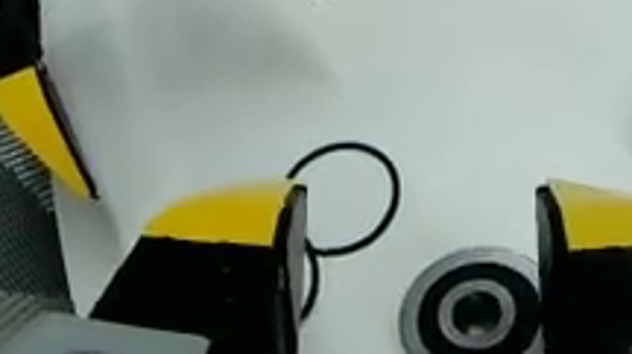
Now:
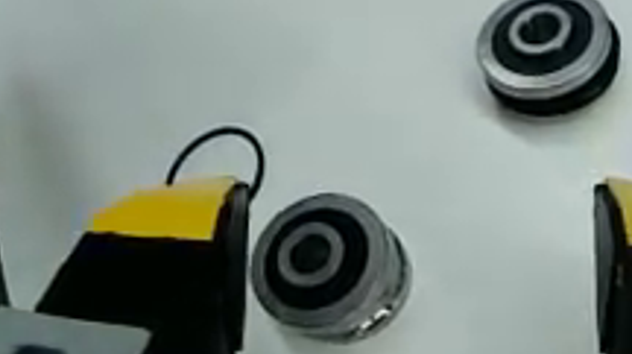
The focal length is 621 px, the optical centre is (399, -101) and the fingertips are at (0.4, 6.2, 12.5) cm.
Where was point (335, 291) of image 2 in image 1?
out of view
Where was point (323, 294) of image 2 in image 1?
out of view
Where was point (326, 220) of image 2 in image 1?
[497, 279]
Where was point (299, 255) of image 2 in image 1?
[463, 313]
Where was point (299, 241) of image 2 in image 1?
[464, 297]
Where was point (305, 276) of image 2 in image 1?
[468, 337]
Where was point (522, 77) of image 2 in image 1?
out of view
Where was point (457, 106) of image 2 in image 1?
[622, 160]
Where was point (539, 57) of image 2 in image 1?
out of view
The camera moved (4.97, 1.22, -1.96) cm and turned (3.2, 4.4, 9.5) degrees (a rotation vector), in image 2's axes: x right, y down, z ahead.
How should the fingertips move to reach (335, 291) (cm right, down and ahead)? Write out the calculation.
Same point in image 1: out of view, so can't triangulate
Depth ≈ 13.1 cm
Right of the camera ≈ -1.6 cm
Down from the camera ≈ 9.7 cm
Offset = (right, down, depth) − fingertips = (-1.6, 9.7, 13.1) − (0.4, 6.2, 12.5) = (-2.0, 3.5, 0.6) cm
Between the fingers? no
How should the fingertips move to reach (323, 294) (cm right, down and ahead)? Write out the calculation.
Same point in image 1: out of view, so can't triangulate
Depth ≈ 13.2 cm
Right of the camera ≈ -1.9 cm
Down from the camera ≈ 9.9 cm
Offset = (right, down, depth) − fingertips = (-1.9, 9.9, 13.2) − (0.4, 6.2, 12.5) = (-2.3, 3.7, 0.7) cm
Between the fingers? no
